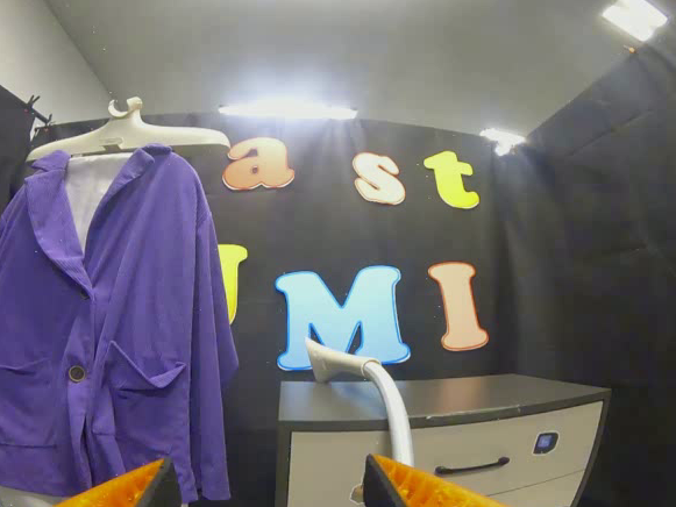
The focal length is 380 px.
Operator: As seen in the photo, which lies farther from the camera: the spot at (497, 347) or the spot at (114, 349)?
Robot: spot at (497, 347)
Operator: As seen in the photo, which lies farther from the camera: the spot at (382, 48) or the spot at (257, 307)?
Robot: spot at (382, 48)
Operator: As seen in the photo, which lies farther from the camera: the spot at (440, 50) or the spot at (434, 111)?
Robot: spot at (434, 111)
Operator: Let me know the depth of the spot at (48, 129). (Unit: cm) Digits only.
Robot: 109.8
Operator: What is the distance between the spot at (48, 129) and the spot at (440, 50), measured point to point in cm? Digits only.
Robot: 250.0
